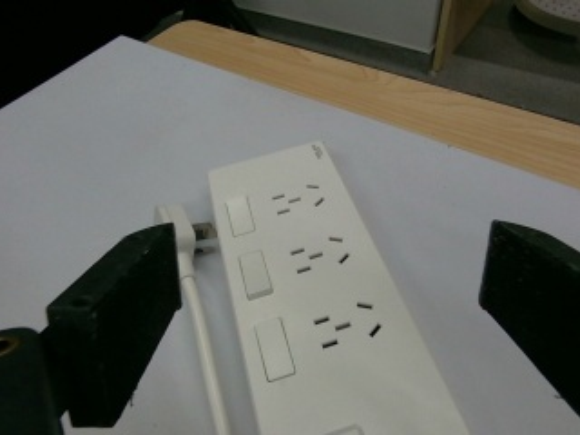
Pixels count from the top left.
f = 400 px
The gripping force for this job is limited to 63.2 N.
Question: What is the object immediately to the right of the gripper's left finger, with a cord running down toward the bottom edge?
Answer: An electrical plug.

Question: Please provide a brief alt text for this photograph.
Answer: A robot gripper is positioned above a multi-socket power strip on a table.

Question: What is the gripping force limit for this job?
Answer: The gripping force limit is 63.2 N.

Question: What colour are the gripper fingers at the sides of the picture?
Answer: The gripper fingers are black.

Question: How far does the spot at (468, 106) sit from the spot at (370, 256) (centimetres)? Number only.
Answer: 22.0

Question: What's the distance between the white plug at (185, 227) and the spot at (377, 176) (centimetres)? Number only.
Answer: 14.1

